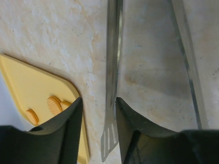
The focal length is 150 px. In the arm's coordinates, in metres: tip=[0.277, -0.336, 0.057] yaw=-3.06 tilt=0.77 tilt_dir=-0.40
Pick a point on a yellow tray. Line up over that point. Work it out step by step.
Yellow tray: at (27, 82)
Going straight down, the gripper lands at: (120, 85)
Error right in the image ≈ -0.249 m
Error up in the image ≈ -0.088 m, after correcting for the viewing angle (in raw pixels, the point is above the landing spot)
Image right, in the arm's axes = (cos(yaw), sin(yaw)) = (cos(-3.06), sin(-3.06)) = (-0.997, -0.082)
Image up, in the arm's axes = (-sin(yaw), cos(yaw)) = (0.082, -0.997)
Move = error right × image right + error up × image up = -0.249 × (-0.997, -0.082) + (-0.088) × (0.082, -0.997) = (0.241, 0.108) m
Goal = tip + move = (0.277, -0.336) + (0.241, 0.108) = (0.518, -0.228) m
Distance to move = √(0.241² + 0.108²) = 0.264 m
Lined up before moving (within 0.02 m)? 0.264 ≥ 0.02, so no
